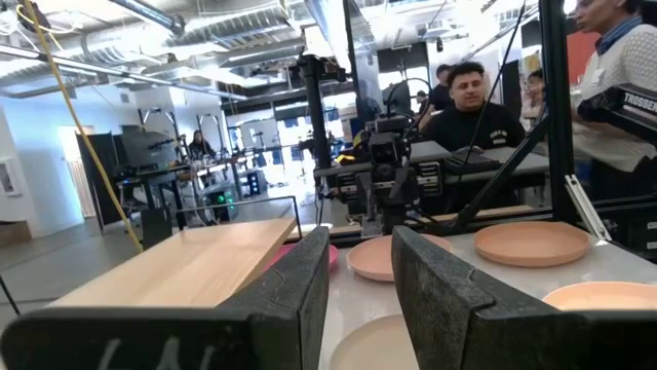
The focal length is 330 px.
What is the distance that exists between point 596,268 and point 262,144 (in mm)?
4601

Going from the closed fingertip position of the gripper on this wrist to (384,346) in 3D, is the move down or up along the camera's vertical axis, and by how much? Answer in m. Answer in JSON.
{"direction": "down", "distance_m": 0.173}

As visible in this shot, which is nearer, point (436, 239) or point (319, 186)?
point (436, 239)

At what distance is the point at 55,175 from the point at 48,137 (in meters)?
0.57

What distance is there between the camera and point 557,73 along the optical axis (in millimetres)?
659

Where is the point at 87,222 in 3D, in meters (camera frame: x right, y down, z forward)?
(-3.900, 0.546, 5.272)

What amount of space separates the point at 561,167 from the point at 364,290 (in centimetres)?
49.1

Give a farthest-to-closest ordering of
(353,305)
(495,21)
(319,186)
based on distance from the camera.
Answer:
(495,21)
(319,186)
(353,305)

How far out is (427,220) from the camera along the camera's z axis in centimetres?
80.1

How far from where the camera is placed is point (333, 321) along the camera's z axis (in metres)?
0.48

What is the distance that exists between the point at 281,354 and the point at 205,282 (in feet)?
0.98

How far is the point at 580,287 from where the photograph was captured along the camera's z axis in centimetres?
43.8

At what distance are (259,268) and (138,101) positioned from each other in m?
5.58

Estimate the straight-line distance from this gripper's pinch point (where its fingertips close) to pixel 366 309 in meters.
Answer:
0.42

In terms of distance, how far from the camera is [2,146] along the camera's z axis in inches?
177.77

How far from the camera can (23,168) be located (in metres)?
4.65

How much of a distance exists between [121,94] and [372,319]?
5.61m

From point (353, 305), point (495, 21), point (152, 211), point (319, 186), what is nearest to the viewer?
point (353, 305)

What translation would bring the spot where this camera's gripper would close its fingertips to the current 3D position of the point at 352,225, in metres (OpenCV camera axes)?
(0.047, 0.080, 0.780)

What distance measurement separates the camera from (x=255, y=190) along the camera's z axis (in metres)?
4.82

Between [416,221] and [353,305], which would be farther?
[416,221]

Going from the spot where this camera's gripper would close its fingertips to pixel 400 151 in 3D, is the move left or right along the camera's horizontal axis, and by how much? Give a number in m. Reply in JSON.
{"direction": "right", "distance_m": 0.115}

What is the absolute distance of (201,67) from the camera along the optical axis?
4.63 m

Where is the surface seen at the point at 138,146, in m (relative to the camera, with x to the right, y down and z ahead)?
(-2.213, -0.479, 3.782)

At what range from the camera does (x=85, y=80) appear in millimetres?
4508

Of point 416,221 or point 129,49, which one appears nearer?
point 416,221

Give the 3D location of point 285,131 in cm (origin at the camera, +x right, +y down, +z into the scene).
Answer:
(-65.8, -82.9, 482.3)
